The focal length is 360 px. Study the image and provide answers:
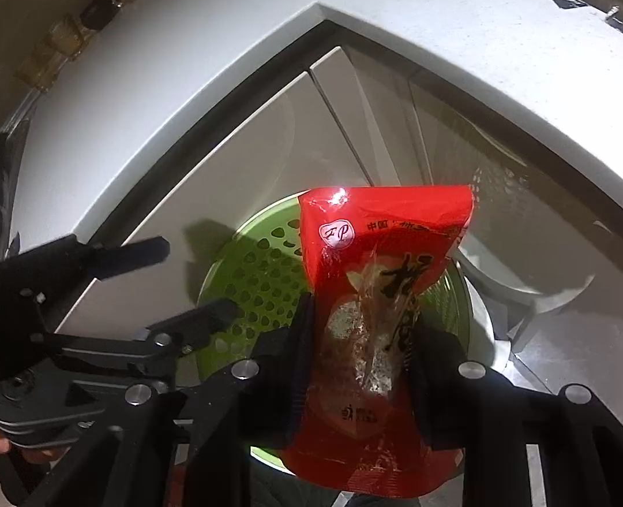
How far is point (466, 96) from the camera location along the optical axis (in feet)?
0.59

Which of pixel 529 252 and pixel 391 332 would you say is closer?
pixel 391 332

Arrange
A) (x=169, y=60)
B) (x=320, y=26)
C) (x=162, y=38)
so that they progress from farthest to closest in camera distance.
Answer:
1. (x=162, y=38)
2. (x=169, y=60)
3. (x=320, y=26)

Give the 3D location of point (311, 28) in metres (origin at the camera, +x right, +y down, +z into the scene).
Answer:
(-0.005, -0.170, 0.232)

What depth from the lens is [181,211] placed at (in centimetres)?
30.5

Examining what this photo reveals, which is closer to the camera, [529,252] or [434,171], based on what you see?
[529,252]

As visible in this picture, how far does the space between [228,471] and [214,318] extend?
118 mm

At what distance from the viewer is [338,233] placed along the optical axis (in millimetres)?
126

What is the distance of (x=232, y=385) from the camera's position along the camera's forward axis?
3.15 inches

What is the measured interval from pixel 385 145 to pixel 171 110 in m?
0.25

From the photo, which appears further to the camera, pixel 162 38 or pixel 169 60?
pixel 162 38

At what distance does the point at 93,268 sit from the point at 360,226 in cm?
16.5

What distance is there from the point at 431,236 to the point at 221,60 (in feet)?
0.68

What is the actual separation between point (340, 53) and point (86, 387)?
0.965 feet

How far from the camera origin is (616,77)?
0.348 ft

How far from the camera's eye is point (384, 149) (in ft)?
1.32

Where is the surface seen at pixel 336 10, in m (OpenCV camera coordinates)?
(0.012, -0.164, 0.201)

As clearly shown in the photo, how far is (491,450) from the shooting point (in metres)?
0.05

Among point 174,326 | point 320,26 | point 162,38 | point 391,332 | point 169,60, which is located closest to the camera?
point 391,332

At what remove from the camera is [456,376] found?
0.251ft

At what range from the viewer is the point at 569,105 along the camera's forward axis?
0.376 ft

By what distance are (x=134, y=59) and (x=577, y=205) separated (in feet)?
1.41

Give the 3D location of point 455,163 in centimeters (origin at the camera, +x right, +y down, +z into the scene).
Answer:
(11.5, -7.2, 26.3)
